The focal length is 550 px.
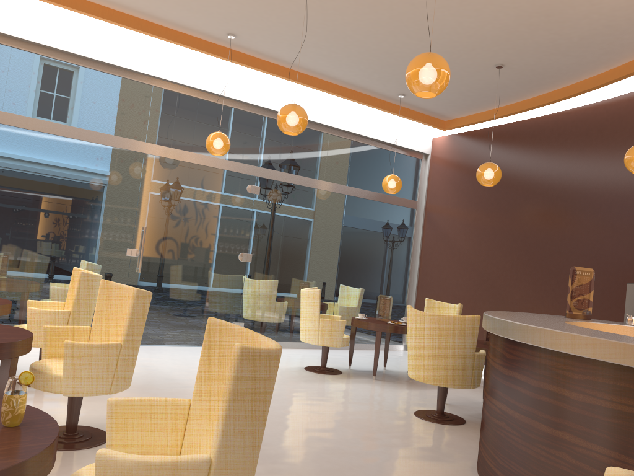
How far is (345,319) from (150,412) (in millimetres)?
6864

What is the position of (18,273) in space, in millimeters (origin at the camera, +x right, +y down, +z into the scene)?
(-3473, 407, 6396)

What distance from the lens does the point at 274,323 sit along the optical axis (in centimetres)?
824

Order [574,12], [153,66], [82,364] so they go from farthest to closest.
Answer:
1. [153,66]
2. [574,12]
3. [82,364]

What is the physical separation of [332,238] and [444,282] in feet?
6.70

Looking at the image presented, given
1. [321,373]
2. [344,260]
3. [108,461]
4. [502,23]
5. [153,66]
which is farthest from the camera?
[344,260]

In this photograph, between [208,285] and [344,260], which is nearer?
[208,285]

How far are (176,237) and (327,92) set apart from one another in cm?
304

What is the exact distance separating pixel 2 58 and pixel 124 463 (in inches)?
245

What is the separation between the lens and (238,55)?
728 centimetres

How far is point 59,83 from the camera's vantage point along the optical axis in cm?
660

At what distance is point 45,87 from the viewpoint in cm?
651

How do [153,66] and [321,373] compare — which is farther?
[153,66]

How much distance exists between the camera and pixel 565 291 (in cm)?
718

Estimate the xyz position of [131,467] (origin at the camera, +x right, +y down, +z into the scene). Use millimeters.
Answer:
(-529, 653, 1567)

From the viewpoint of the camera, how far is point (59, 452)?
10.8 ft

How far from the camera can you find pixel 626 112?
6656 mm

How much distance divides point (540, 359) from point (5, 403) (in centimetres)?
241

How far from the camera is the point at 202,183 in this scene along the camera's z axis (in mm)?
7594

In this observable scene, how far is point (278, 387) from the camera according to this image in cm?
570

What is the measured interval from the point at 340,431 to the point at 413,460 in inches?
27.4

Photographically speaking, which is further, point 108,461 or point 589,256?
point 589,256

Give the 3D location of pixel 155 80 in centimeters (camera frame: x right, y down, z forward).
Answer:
(-212, -207, 721)
